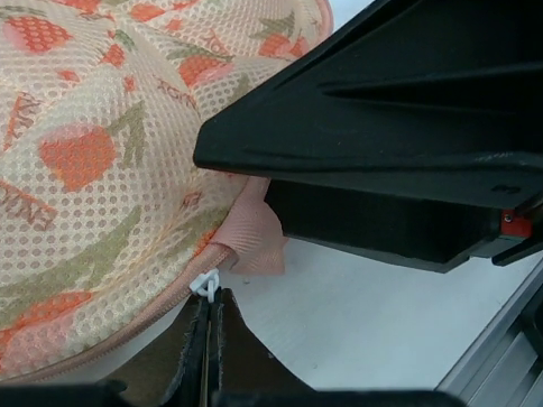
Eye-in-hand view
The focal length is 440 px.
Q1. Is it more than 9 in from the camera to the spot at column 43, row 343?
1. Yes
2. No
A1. 2

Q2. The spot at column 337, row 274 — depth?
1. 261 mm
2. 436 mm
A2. 1

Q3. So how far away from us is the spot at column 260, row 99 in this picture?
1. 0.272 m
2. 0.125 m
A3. 2

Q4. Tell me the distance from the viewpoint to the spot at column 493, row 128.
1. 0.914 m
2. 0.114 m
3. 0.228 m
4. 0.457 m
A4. 2

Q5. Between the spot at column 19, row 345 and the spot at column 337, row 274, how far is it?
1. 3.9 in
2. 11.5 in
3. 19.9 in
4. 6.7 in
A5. 4

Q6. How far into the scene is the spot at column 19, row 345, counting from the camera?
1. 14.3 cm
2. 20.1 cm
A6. 1

